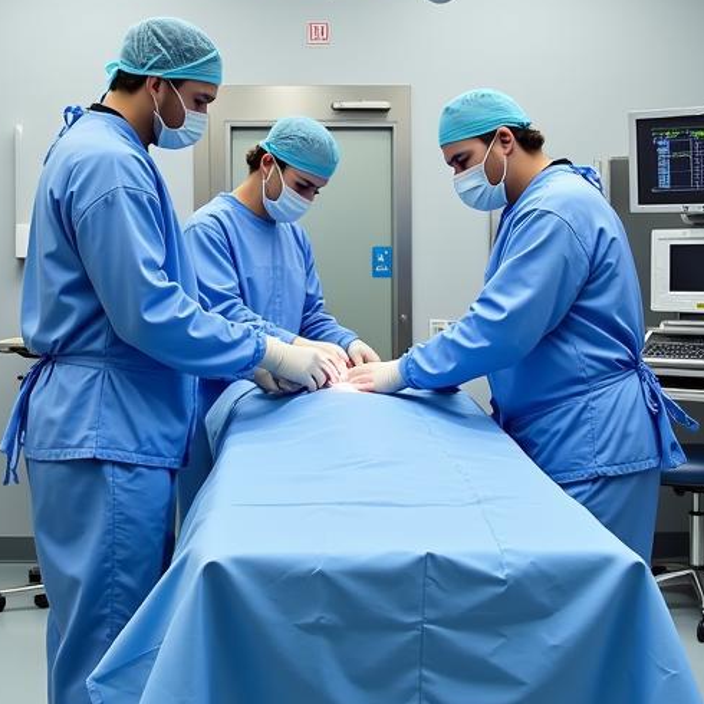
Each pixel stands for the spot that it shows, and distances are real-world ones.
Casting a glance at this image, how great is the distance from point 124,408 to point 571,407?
908 millimetres

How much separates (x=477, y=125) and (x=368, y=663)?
4.83 ft

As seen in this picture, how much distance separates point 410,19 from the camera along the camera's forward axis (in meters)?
5.16

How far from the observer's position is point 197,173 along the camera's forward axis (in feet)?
17.0

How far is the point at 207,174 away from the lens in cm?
518

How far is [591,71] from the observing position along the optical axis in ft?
17.0

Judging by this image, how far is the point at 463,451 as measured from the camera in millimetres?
2021

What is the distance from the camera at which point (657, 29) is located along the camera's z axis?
5185mm

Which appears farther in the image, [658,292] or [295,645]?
[658,292]

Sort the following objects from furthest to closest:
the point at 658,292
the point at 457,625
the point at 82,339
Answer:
1. the point at 658,292
2. the point at 82,339
3. the point at 457,625

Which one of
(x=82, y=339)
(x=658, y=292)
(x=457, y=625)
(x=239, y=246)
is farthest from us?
(x=658, y=292)

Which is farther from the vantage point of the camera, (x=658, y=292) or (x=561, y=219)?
(x=658, y=292)

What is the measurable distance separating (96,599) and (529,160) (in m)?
1.31

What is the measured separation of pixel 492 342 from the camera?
7.79 feet

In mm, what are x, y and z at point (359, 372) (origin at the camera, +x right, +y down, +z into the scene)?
(18, 45, 2623)

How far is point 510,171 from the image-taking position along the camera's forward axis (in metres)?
2.65

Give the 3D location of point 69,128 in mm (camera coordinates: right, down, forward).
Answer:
(-551, -437, 2343)

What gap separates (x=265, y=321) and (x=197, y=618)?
1.61 meters

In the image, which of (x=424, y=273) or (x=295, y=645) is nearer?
(x=295, y=645)

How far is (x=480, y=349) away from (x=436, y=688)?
1.00 metres

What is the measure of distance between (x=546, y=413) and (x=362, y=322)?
2.75 m

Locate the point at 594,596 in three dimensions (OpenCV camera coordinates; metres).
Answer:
(0.30, 0.30, 1.47)

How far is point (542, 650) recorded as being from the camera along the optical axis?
1.47m
